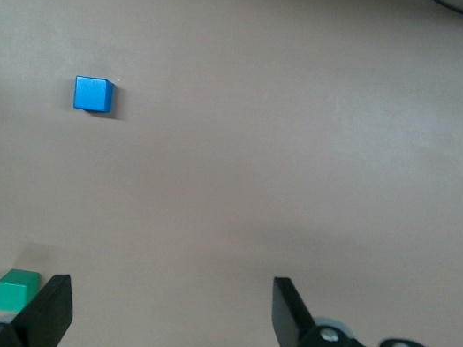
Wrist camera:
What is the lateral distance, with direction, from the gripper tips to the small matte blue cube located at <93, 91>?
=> 14.8 cm to the left
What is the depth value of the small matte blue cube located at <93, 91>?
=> About 52.6 cm
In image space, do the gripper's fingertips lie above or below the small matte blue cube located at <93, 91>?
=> Below
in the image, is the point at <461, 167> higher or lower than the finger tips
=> Higher
